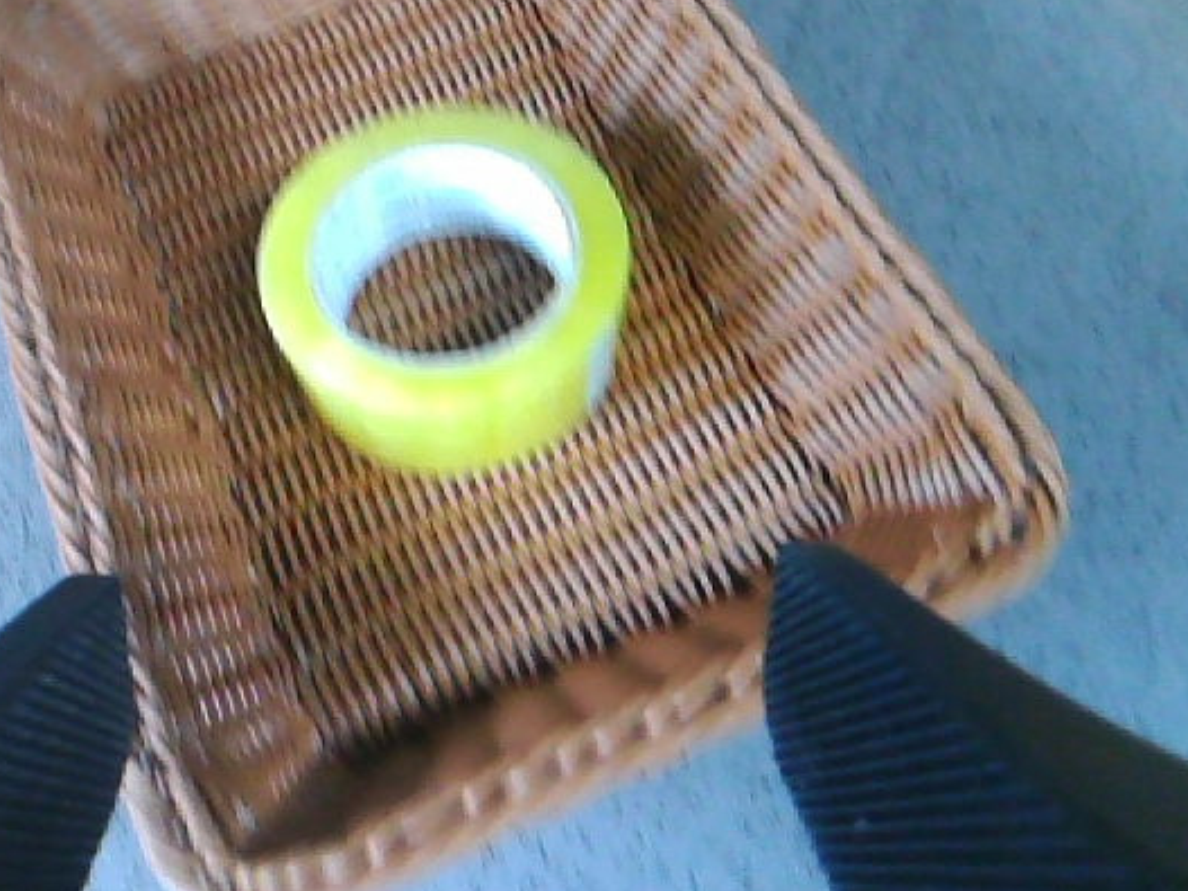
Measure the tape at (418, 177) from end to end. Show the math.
Real size ≈ 10.4 cm
Opposite edges: (273, 333), (627, 244)
Size in the image = √((627 − 273)² + (333 − 244)²) = 365 px
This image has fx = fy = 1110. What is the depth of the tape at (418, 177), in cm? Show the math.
Distance = focal length × real size ÷ size in the image = 1110 × 10.4 ÷ 365 = 31.6 cm
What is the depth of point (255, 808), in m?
0.272
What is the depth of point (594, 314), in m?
0.307
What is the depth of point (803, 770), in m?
0.103
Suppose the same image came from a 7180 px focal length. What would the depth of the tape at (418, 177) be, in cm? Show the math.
Distance = focal length × real size ÷ size in the image = 7180 × 10.4 ÷ 365 = 204.6 cm
